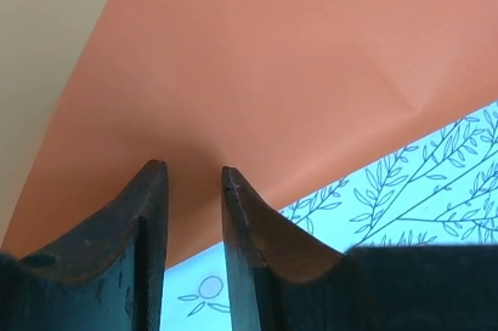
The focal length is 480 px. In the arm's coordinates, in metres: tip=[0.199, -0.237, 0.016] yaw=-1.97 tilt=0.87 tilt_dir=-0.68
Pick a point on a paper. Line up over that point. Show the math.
Paper: pixel (352, 5)
Spot straight below the gripper: (186, 170)
Offset right in the image ~ 0.060 m
Offset up in the image ~ 0.056 m
Image right, in the arm's axes = (cos(yaw), sin(yaw)) = (cos(-1.97), sin(-1.97)) = (-0.389, -0.921)
Image up, in the arm's axes = (-sin(yaw), cos(yaw)) = (0.921, -0.389)
Move = offset right * image right + offset up * image up = 0.060 * (-0.389, -0.921) + 0.056 * (0.921, -0.389) = (0.028, -0.077) m
Target = tip + move = (0.199, -0.237) + (0.028, -0.077) = (0.227, -0.314) m
Distance to move = sqrt(0.028**2 + (-0.077)**2) = 0.082 m
Lined up before moving (within 0.02 m)? 0.082 >= 0.02, so no
